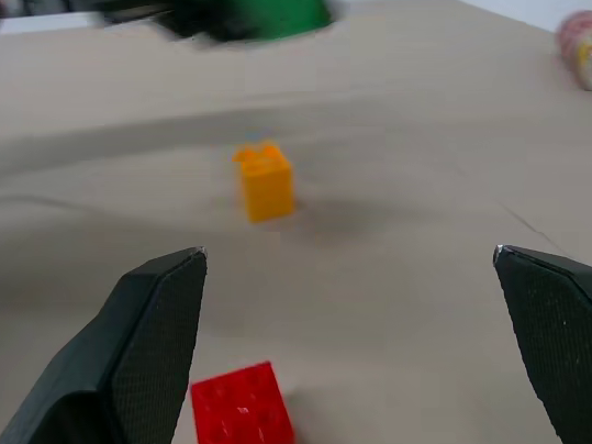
- Point (550, 267) is how far from the camera, in cm?
- 7.9 centimeters
- Which is at less depth: point (153, 15) or point (293, 240)?
- Point (153, 15)
- dist point (95, 337) to point (573, 442), in cm?
- 7.9 centimeters
